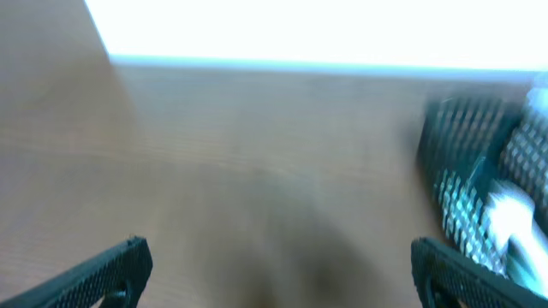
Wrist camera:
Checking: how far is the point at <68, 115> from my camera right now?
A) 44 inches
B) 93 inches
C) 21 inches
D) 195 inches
C
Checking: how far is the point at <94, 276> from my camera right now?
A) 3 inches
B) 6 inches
A
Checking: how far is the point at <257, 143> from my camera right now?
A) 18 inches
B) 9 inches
A
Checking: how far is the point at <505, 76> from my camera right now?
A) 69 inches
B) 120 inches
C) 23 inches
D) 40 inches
C
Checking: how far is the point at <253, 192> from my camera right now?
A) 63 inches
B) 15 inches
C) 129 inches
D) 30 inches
B
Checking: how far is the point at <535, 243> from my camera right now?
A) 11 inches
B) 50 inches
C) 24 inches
A
